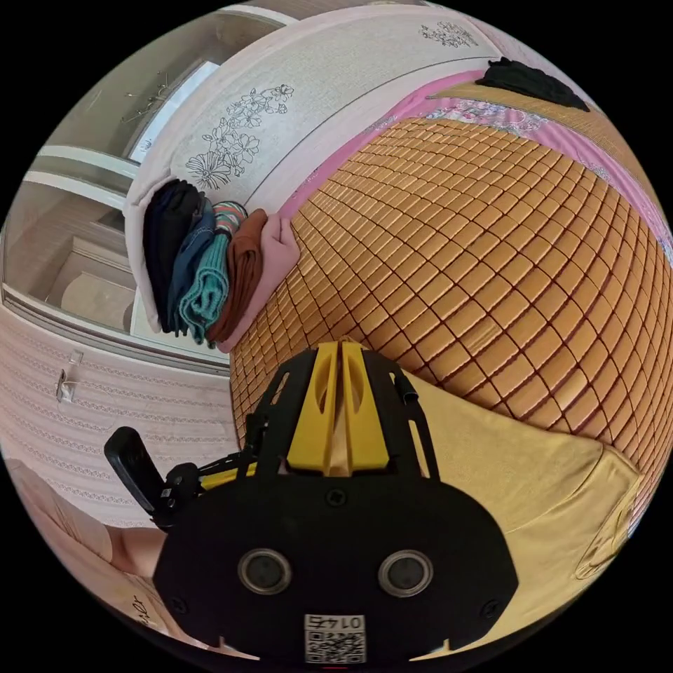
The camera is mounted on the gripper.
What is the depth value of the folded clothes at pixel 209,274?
Around 26.0 cm.
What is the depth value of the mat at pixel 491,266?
Around 15.3 cm.
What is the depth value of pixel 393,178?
Around 26.5 cm.
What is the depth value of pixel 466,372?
Around 15.3 cm.
